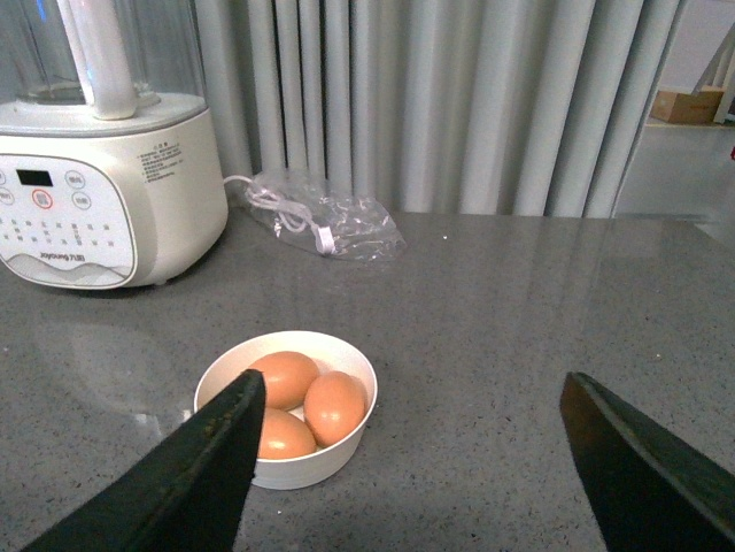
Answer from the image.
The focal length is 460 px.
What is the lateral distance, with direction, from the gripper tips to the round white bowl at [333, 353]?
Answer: The sideways correction needed to align the end effector with the round white bowl at [333, 353] is 1.4 inches left.
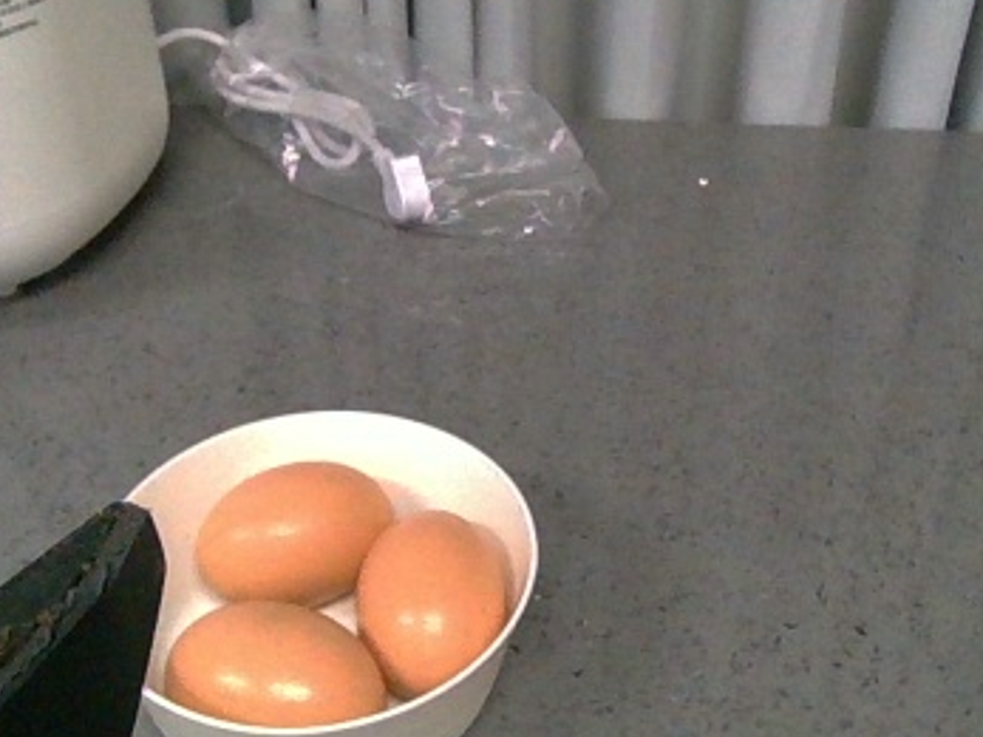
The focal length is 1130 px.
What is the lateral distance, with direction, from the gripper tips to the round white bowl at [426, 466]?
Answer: The sideways correction needed to align the end effector with the round white bowl at [426, 466] is 1.3 inches left.
